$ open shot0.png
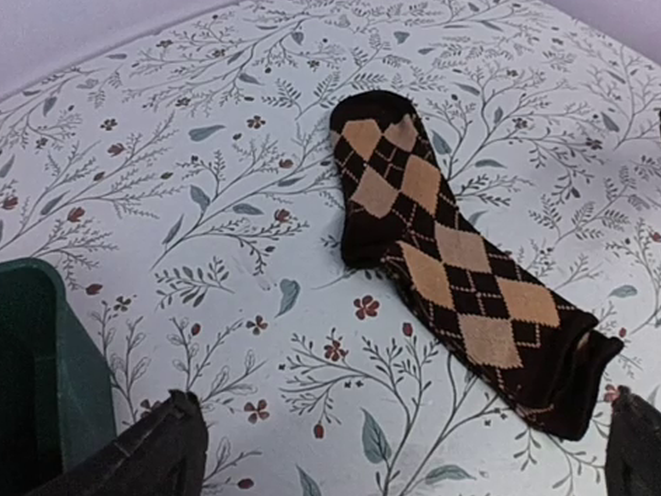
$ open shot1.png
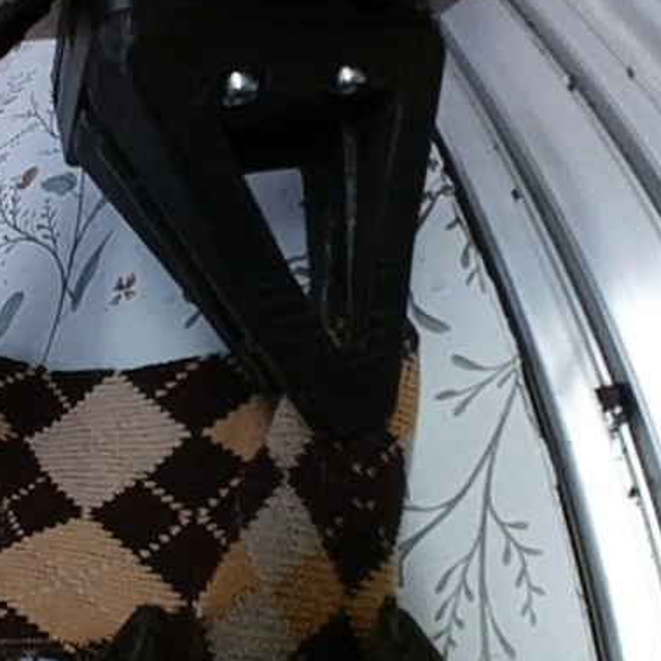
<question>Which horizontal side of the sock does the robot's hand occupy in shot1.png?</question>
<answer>right</answer>
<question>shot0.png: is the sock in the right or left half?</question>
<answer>right</answer>
